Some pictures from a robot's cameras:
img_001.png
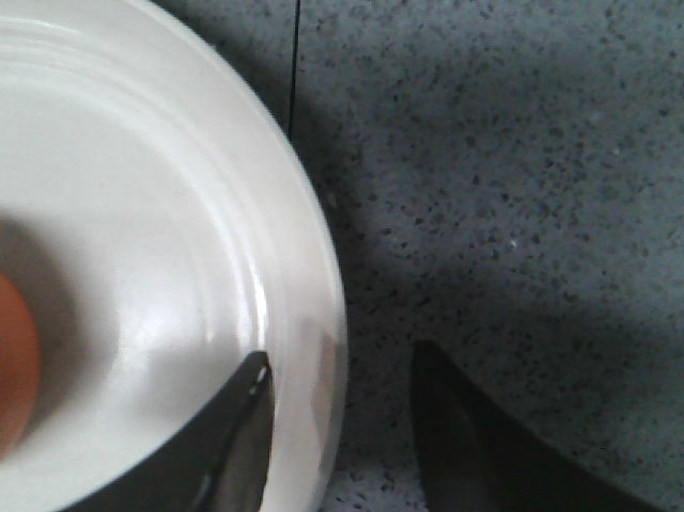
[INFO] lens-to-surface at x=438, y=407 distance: 0.089 meters
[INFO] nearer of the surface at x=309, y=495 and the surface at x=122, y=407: the surface at x=309, y=495
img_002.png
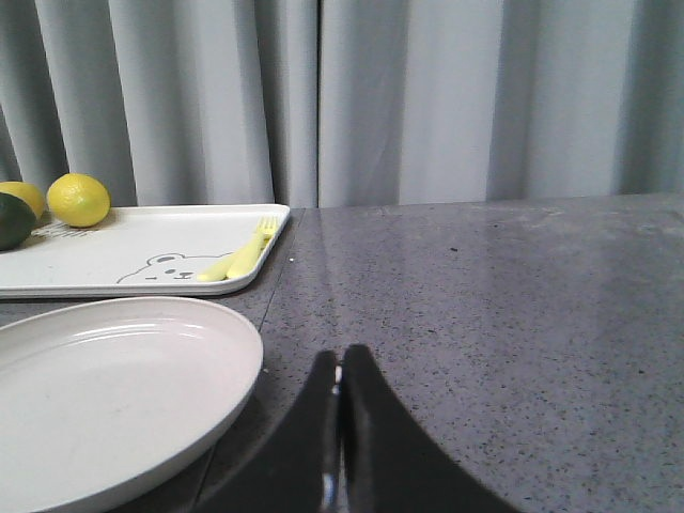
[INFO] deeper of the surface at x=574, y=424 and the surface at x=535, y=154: the surface at x=535, y=154
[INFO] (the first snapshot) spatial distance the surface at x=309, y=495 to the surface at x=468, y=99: 0.117 meters
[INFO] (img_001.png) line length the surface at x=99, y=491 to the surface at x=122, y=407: 0.093 meters
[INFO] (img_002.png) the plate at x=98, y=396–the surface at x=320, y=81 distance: 0.488 meters
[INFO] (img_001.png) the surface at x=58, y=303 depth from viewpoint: 0.154 meters
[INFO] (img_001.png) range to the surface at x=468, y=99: 0.156 meters
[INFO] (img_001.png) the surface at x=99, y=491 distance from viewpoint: 0.067 meters
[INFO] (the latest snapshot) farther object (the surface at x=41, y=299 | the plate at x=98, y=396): the surface at x=41, y=299
